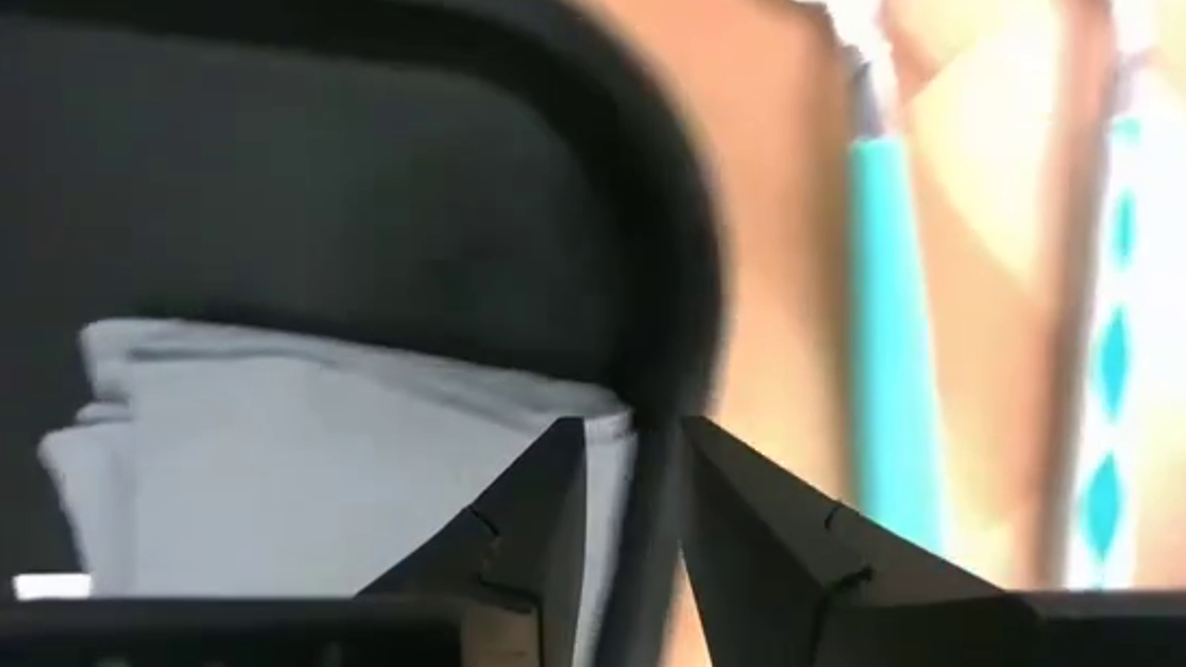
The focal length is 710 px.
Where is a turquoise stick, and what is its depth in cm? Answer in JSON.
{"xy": [892, 388], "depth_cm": 16.5}
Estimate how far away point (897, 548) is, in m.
0.065
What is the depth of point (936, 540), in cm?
17.5
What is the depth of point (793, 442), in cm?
17.5
